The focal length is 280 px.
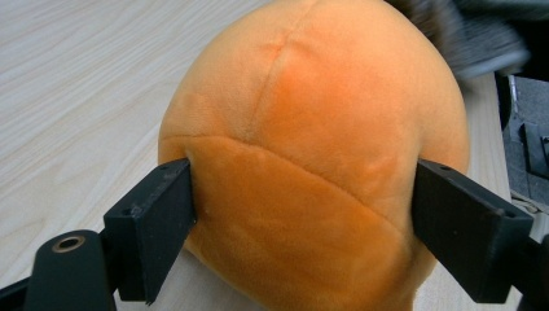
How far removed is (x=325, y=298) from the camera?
8.1 cm

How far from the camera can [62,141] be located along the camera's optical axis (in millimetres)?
178

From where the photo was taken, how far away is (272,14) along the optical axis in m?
0.09

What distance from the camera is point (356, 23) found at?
0.08 metres

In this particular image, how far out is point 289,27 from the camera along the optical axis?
8.3 centimetres

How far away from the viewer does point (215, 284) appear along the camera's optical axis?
132 mm

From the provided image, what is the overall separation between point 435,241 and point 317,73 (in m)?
0.06

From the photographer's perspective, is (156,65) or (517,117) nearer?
(156,65)

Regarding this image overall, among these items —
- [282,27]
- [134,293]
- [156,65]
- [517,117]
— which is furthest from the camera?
[517,117]

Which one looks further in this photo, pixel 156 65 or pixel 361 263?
pixel 156 65

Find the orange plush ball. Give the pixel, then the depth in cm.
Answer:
[311,161], 7.6 cm

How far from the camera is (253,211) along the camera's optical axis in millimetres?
82

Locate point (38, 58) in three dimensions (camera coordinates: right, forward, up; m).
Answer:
(-0.195, 0.231, 0.080)

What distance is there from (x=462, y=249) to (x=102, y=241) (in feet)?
0.28

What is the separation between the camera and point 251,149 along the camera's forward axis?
0.262 ft

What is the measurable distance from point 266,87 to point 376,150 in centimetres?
3.5

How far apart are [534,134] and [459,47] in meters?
1.48

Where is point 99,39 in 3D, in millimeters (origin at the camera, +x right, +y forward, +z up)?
(-160, 254, 106)
